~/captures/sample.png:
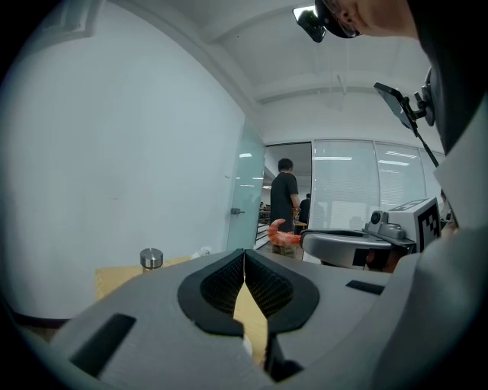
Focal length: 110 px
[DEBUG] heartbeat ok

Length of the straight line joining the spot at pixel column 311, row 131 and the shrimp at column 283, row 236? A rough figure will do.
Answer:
Around 2.3 m
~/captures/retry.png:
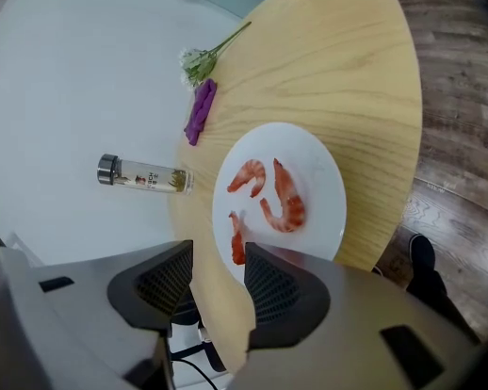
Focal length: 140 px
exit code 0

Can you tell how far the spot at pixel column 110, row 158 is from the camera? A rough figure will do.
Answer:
Around 0.2 m
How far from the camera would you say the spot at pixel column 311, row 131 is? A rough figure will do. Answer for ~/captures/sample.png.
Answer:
Around 1.7 m
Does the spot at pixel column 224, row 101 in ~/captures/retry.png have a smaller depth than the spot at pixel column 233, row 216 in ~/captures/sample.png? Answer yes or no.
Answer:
Yes
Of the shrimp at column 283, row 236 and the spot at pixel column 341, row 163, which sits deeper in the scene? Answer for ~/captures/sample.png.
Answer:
The spot at pixel column 341, row 163
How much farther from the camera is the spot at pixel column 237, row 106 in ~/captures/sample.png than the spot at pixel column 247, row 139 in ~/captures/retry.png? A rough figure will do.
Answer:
1.3 m
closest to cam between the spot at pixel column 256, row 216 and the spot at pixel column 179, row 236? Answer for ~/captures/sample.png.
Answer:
The spot at pixel column 179, row 236
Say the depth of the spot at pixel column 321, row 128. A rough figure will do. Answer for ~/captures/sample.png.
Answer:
Around 1.6 m
